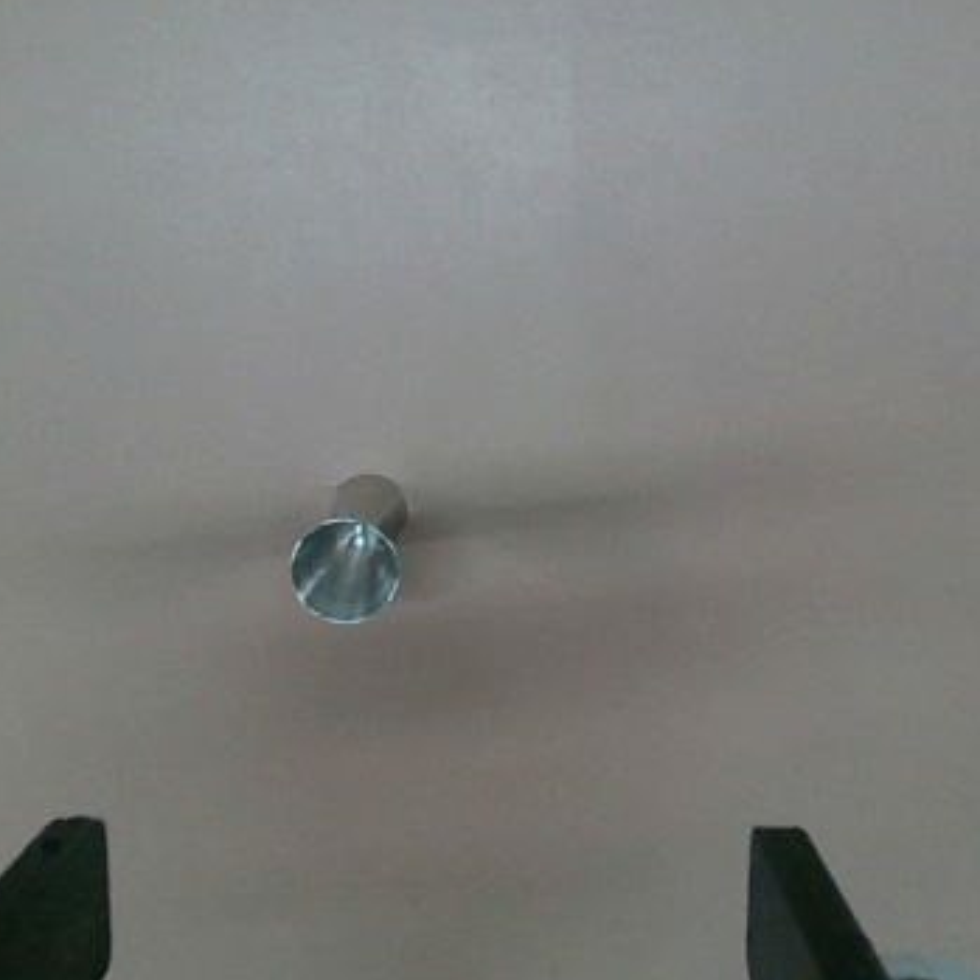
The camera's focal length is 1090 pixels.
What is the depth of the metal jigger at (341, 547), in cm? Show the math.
Real span ≈ 4.4 cm
Endpoints: (299, 543), (397, 553)
Apparent span = sqrt((397 - 299)^2 + (553 - 543)^2) = 99 px
Depth = focal length * real span / apparent span = 1090 * 4.4 / 99 = 48.4 cm
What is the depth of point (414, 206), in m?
0.564
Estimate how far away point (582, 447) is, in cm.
58.9
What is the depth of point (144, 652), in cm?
59.8
